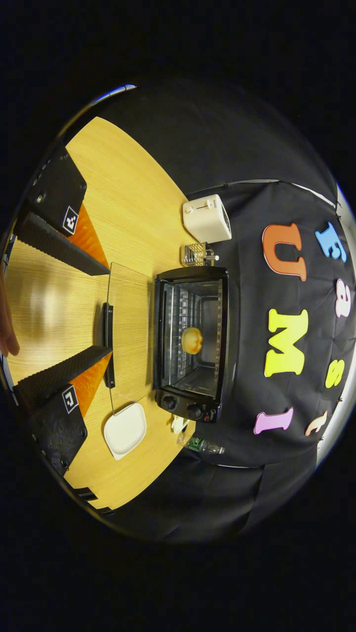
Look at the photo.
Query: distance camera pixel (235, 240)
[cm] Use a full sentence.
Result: Pixel (235, 240) appears at a camera distance of 67.3 centimeters.
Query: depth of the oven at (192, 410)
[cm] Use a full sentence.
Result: The distance from the camera to the oven at (192, 410) is 28.2 centimeters.
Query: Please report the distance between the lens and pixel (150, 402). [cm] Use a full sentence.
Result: From the look of it, pixel (150, 402) is 35.0 centimeters from the camera.
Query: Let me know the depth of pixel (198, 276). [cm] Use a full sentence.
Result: The distance from the camera to pixel (198, 276) comes out to 31.1 centimeters.
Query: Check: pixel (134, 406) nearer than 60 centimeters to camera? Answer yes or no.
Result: yes
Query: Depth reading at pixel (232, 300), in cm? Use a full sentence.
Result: Pixel (232, 300) has a depth from the camera of 31.6 centimeters.
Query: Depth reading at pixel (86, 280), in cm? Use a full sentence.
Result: Looking through the camera, pixel (86, 280) is about 21.0 centimeters away.
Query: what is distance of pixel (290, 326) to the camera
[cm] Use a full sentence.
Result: In this image, the depth of pixel (290, 326) is roughly 55.2 centimeters.
